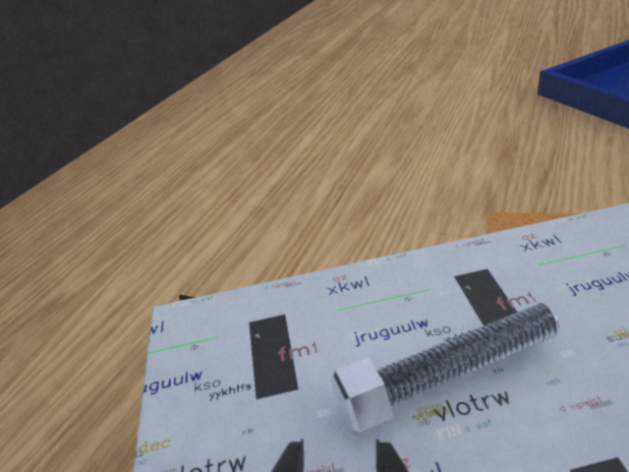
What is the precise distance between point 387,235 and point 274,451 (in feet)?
0.67

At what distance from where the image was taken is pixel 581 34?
0.59 metres

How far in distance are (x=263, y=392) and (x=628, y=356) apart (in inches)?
4.72

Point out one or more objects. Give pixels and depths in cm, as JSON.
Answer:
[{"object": "bolt", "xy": [434, 366], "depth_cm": 15.6}, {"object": "box", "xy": [531, 409], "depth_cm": 15.4}]

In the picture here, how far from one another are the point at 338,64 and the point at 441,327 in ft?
1.61

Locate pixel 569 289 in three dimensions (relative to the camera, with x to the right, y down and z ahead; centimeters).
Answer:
(9.6, 2.0, 19.1)

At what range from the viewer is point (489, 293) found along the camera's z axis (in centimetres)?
19.5

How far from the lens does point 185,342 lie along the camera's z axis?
0.20m

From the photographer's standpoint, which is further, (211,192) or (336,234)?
(211,192)

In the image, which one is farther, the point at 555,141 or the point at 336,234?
the point at 555,141

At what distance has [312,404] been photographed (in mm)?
167

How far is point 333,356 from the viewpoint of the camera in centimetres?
18.1

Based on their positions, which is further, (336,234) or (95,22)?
(95,22)

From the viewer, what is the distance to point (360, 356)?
0.18 metres

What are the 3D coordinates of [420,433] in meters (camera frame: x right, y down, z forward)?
(0.032, 0.059, 0.154)

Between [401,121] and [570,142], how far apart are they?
14.5cm

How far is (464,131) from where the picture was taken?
1.448 feet

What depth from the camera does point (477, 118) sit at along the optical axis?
0.46 m
